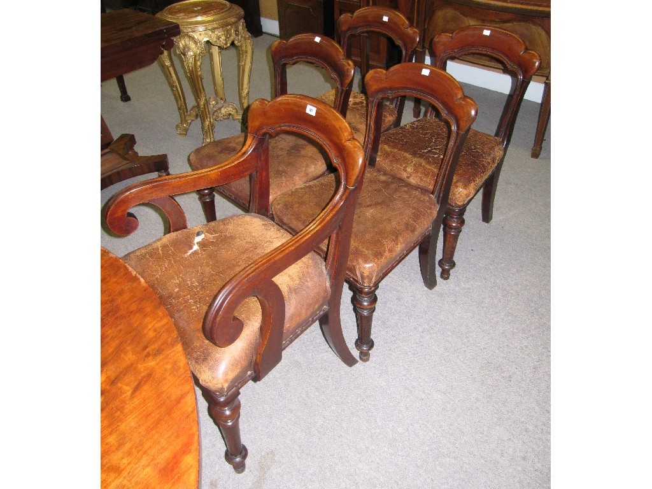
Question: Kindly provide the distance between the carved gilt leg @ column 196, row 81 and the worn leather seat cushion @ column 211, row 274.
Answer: approximately 1.64 m

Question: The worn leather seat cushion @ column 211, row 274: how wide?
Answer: approximately 0.49 m

